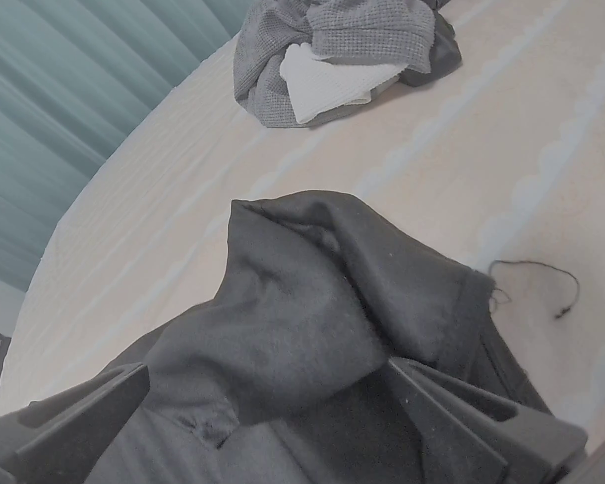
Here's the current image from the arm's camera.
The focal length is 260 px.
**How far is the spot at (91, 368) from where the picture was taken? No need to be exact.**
Around 21 centimeters.

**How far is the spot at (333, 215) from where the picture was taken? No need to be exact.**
Around 12 centimeters.

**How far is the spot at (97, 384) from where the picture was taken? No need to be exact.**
Around 6 centimeters.

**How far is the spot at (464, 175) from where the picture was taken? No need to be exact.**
Around 13 centimeters.

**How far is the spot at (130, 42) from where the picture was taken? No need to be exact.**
Around 85 centimeters.

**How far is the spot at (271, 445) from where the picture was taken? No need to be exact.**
Around 10 centimeters.

